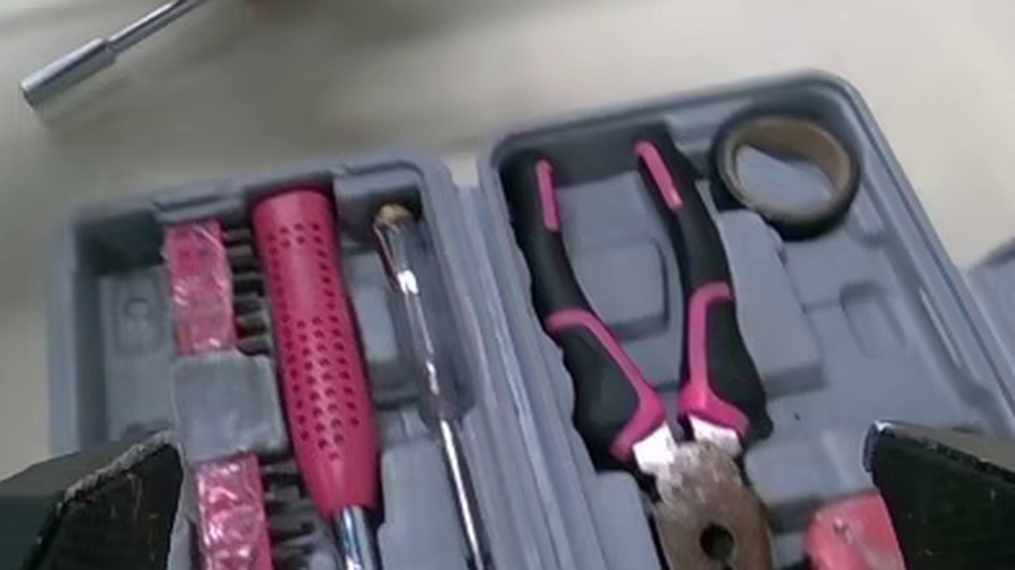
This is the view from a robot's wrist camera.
> Before I do anything, I need to know how wide the pink dotted handle at (295, 235) is. Measure in centimeters.
2.2 centimeters, roughly.
> So which is further, the pink dotted handle at (295, 235) or the pliers at (708, 514)?
It would be the pink dotted handle.
